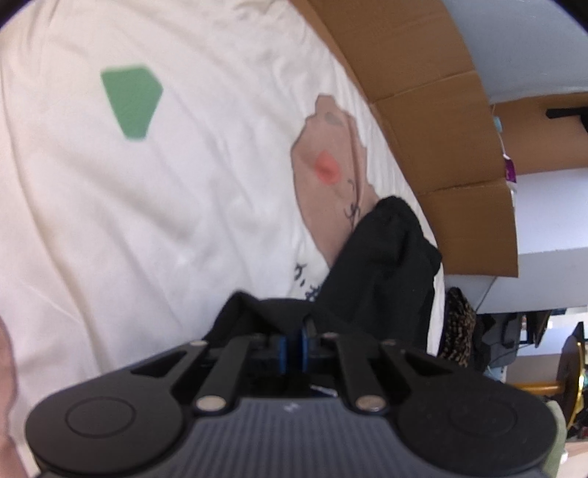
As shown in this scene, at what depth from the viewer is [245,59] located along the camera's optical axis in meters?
0.183

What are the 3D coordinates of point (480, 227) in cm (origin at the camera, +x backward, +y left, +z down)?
(-45.8, -38.4, -6.2)

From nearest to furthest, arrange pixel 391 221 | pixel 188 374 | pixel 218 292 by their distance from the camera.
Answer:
pixel 188 374 < pixel 218 292 < pixel 391 221

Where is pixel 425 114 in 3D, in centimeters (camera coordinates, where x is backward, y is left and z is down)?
(-41.2, -24.9, -26.7)

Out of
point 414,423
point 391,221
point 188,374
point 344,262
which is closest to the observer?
point 414,423

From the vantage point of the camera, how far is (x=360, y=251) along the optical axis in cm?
25.5

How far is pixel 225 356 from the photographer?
0.084 m

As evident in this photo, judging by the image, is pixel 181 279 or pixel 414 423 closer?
pixel 414 423

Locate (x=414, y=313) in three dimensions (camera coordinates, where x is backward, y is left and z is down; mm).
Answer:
(-295, -145, 65)

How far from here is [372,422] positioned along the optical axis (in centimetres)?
5.1

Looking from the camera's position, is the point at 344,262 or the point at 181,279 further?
the point at 344,262

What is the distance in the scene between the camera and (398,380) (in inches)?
2.74

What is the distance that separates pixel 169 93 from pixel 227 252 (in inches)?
4.29

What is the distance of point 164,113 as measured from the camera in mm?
136

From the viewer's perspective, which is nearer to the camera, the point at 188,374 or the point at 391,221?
the point at 188,374

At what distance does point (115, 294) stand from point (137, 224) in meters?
0.037

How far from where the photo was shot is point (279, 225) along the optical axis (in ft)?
0.652

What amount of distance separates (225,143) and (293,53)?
0.165 meters

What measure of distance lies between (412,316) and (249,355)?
0.843ft

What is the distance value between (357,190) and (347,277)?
4.19 inches

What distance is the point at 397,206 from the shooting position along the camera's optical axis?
11.95 inches

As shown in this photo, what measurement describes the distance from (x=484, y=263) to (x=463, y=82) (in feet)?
1.234

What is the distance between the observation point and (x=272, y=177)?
199 millimetres
